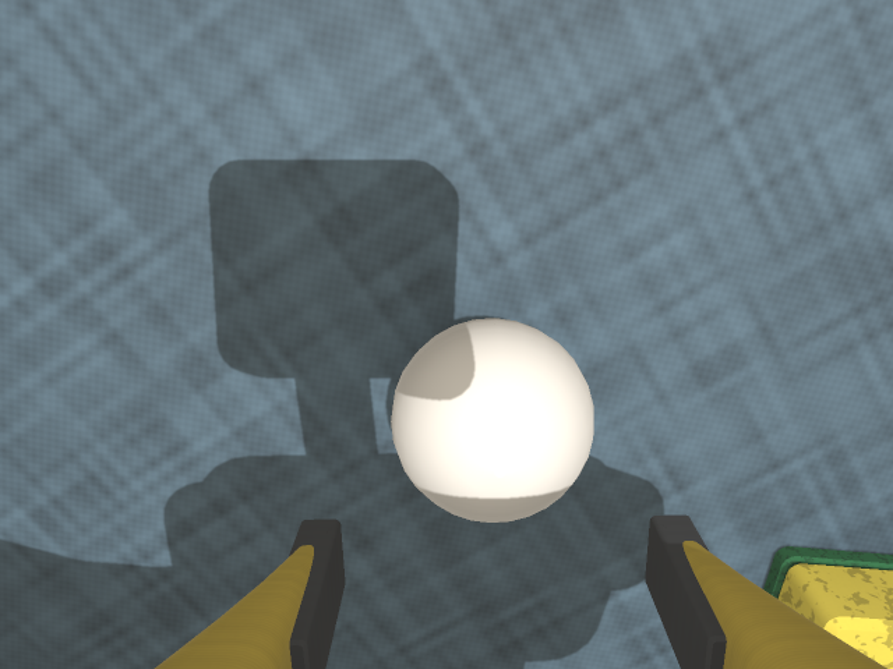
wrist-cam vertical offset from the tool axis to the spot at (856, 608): Down by 4 cm.
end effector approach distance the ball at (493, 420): 2 cm.
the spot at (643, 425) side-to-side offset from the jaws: Right by 4 cm.
